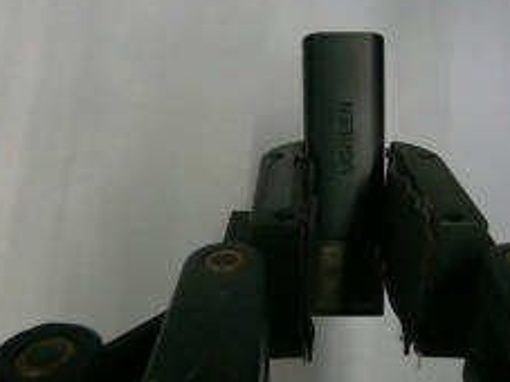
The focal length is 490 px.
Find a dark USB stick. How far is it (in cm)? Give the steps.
Position in the image: (342, 55)
Opposite edges: (343, 34), (343, 313)
Size in the image = 313 - 34 = 279 px
Real size ~ 5.4 cm
Depth = focal length * real size / size in the image = 490 * 5.4 / 279 = 9.5 cm
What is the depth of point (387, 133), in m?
0.165
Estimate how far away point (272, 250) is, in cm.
7.4
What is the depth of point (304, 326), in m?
0.079
